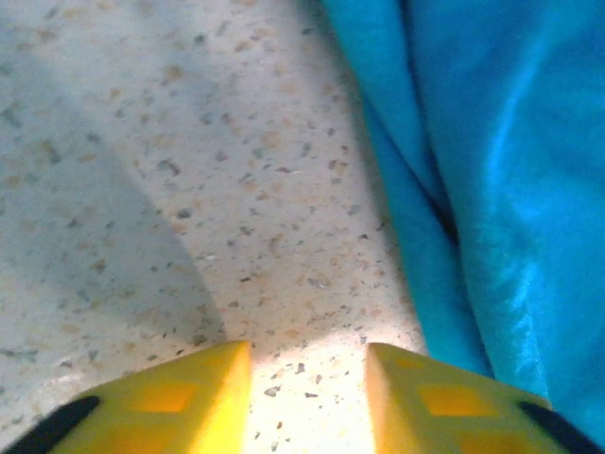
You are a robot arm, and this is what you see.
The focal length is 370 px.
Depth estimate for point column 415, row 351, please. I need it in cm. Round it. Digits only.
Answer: 11
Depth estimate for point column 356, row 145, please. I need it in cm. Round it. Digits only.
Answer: 9
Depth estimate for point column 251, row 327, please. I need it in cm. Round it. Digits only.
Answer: 9
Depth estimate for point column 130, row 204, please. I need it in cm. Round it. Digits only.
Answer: 8
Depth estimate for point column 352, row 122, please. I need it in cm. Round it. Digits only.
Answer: 9
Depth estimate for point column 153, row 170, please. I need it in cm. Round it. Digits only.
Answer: 8
